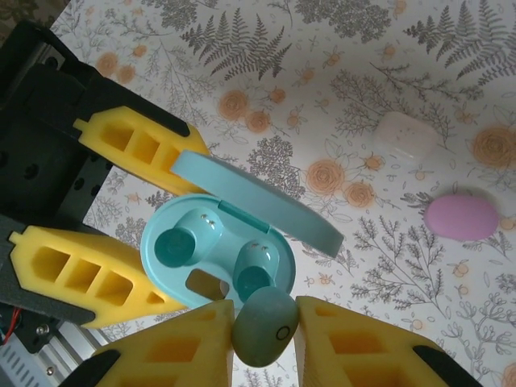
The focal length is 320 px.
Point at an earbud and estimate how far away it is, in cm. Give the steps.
Location: (266, 332)
Edge pixels: (244, 362), (284, 292)
Apparent span = sqrt((284 - 244)**2 + (362 - 292)**2) = 81 px
True span ~ 2.1 cm
Distance from the camera = focal length * true span / apparent span = 320 * 2.1 / 81 = 8.3 cm
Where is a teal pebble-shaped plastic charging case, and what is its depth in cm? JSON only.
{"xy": [214, 250], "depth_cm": 11.5}
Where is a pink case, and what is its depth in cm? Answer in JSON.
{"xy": [461, 216], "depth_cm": 28.9}
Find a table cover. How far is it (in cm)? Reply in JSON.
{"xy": [387, 48], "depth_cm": 36.1}
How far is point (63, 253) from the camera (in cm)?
11.5
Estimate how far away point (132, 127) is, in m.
0.12
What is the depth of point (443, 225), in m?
0.29
